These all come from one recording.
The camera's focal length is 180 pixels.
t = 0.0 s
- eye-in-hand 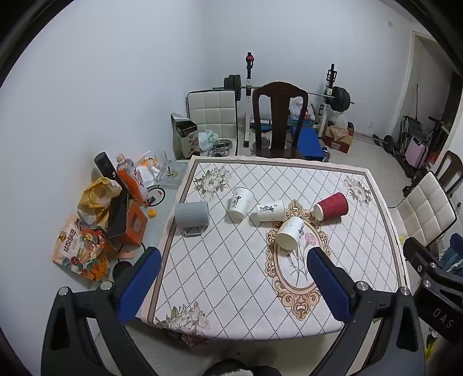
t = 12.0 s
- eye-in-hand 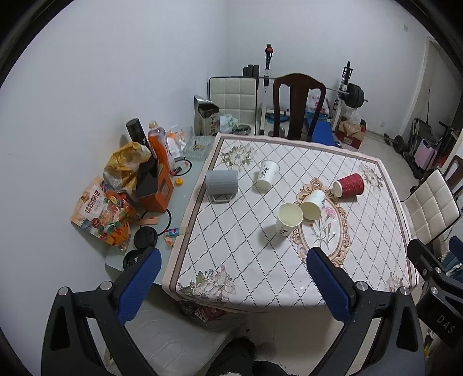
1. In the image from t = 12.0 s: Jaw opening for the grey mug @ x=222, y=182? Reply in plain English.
4 inches or so.
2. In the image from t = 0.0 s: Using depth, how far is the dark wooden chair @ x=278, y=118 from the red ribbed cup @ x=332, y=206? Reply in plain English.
36 inches
